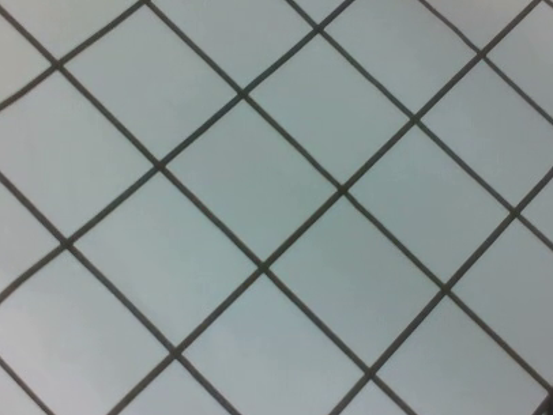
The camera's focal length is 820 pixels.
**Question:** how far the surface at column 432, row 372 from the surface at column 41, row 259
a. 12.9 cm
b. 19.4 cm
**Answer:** a.

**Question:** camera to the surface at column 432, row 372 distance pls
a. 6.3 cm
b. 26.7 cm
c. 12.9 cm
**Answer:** b.

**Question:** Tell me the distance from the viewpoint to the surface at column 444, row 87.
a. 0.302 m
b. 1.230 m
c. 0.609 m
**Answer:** a.

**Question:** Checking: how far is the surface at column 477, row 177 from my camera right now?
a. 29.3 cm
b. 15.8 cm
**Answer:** a.

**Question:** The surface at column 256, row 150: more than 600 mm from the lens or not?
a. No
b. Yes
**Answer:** a.

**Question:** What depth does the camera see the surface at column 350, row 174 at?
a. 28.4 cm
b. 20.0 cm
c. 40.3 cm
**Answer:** a.

